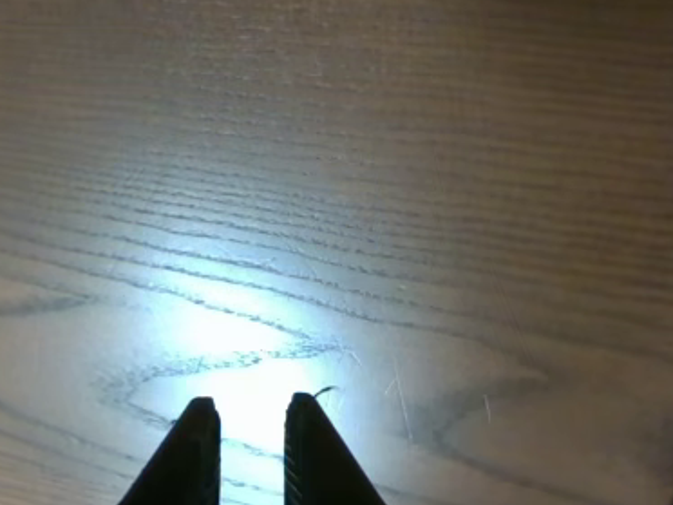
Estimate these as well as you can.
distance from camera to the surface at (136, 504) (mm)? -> 60 millimeters
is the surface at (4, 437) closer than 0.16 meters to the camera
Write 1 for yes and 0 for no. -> 0
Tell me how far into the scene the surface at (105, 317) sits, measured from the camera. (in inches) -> 9.9 inches
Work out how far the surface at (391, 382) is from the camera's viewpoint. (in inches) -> 9.9 inches
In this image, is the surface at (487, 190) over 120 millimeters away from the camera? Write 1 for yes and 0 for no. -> 1
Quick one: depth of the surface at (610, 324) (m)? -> 0.240 meters
